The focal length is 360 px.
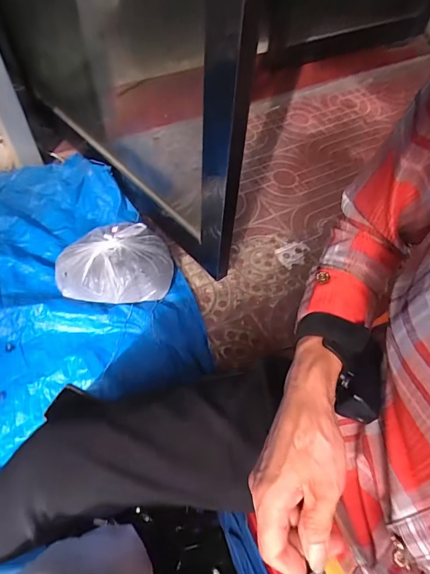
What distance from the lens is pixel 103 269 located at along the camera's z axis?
822 millimetres

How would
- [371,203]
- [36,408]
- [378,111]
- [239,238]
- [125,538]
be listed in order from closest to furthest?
[371,203]
[125,538]
[36,408]
[239,238]
[378,111]

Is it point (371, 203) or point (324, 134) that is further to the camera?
point (324, 134)

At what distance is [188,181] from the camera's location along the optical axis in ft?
3.66

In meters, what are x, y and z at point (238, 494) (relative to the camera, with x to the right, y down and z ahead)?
(0.025, 0.222, 0.387)

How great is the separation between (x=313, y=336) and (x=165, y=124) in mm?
1274

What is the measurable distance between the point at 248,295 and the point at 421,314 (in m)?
0.74

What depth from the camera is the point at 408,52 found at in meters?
2.13

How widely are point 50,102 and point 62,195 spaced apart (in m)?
0.29

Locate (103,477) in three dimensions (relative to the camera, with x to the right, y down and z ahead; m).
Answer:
(-0.121, 0.206, 0.392)

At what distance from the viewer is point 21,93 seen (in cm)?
104.1

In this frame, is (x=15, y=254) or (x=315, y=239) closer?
(x=15, y=254)

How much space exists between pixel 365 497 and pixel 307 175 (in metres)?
1.14

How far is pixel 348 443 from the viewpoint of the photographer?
33.5cm

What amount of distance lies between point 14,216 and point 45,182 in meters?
0.13

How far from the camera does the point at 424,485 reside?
0.24 metres

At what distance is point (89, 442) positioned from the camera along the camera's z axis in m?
0.39

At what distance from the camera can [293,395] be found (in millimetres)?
263

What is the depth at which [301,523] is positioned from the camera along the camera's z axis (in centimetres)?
24.5

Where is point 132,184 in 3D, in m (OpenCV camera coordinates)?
(-0.224, -0.276, 0.979)

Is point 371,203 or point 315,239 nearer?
point 371,203

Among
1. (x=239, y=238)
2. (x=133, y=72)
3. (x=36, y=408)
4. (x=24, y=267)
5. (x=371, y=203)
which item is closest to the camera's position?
(x=371, y=203)

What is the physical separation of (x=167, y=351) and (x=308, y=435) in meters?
0.59
